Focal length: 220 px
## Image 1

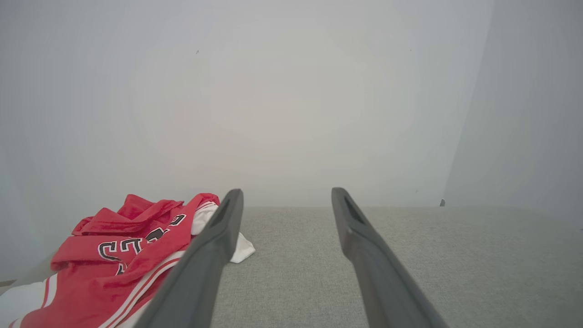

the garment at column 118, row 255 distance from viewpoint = 283 millimetres
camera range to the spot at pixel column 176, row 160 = 638 millimetres
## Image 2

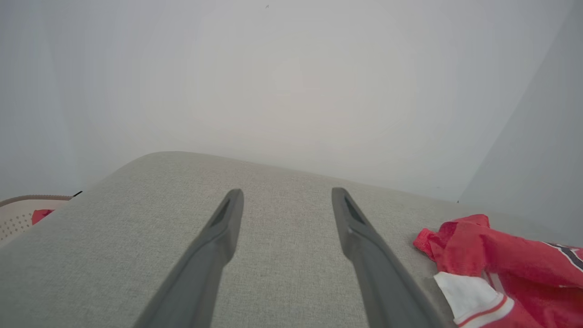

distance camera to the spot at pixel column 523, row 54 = 574 millimetres
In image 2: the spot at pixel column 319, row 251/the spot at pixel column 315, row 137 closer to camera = The spot at pixel column 319, row 251
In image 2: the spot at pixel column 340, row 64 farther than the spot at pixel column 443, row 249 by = 290 millimetres
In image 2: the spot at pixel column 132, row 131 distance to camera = 694 millimetres
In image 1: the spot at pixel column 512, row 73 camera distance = 642 millimetres
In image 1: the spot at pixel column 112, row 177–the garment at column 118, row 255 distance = 479 millimetres
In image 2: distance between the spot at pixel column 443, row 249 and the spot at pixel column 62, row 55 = 1013 millimetres
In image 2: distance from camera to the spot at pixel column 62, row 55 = 592 millimetres
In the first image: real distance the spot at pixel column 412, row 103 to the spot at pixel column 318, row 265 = 553 millimetres
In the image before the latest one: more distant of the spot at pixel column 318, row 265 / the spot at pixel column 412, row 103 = The spot at pixel column 412, row 103
